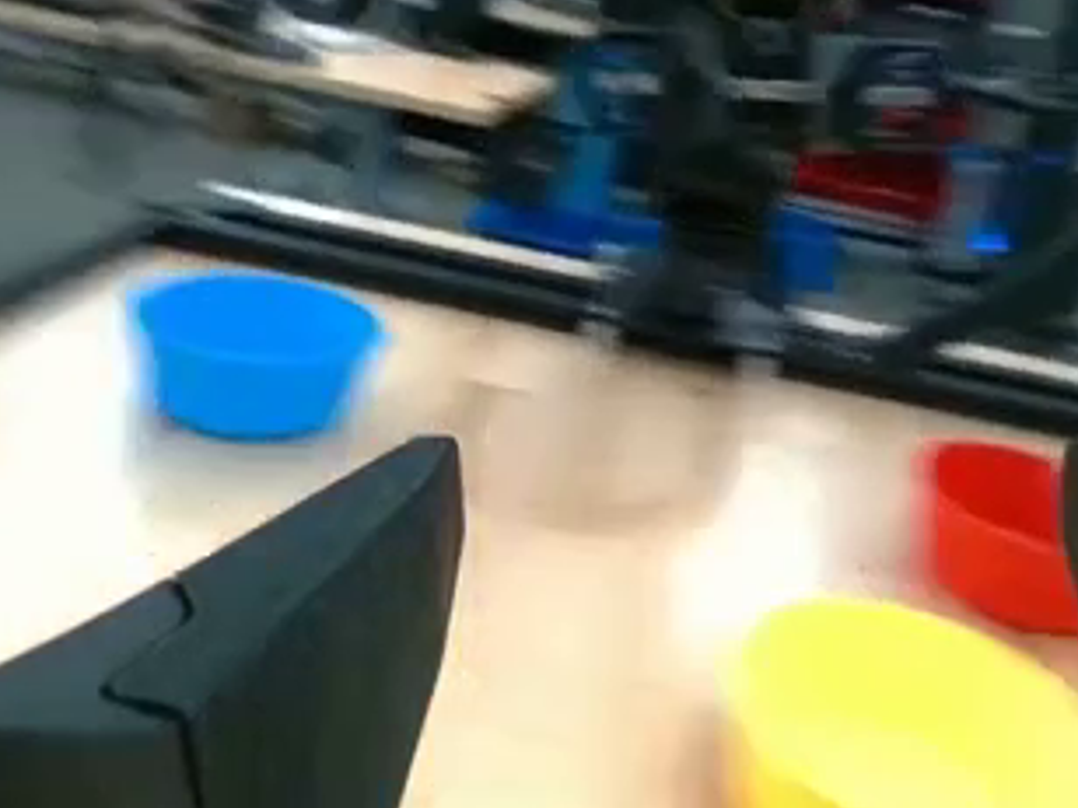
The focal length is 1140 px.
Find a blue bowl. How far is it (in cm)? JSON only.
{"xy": [257, 327], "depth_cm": 59.0}
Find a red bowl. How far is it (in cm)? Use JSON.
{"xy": [988, 484], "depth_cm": 58.8}
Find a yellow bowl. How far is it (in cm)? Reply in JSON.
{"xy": [925, 781], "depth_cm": 39.6}
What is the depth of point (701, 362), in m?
0.773
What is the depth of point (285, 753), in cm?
7.0
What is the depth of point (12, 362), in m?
0.549
